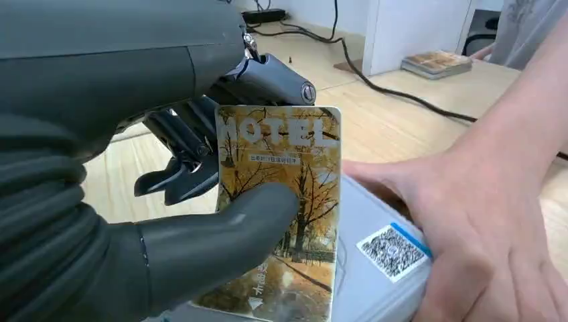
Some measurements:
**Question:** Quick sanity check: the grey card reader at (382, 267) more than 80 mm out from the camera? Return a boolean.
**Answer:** true

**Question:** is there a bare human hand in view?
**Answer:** yes, on the right

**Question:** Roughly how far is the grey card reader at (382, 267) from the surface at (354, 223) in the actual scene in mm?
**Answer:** approximately 24 mm

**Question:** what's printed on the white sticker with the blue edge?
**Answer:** a black-and-white QR-style code

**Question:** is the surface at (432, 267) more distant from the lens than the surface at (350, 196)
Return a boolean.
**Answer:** false

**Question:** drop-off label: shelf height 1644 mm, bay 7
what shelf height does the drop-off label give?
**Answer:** The label gives a shelf height of 1644 mm.

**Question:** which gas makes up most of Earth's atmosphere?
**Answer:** nitrogen

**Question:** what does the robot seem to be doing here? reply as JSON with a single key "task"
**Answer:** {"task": "holding a card over a grey device"}

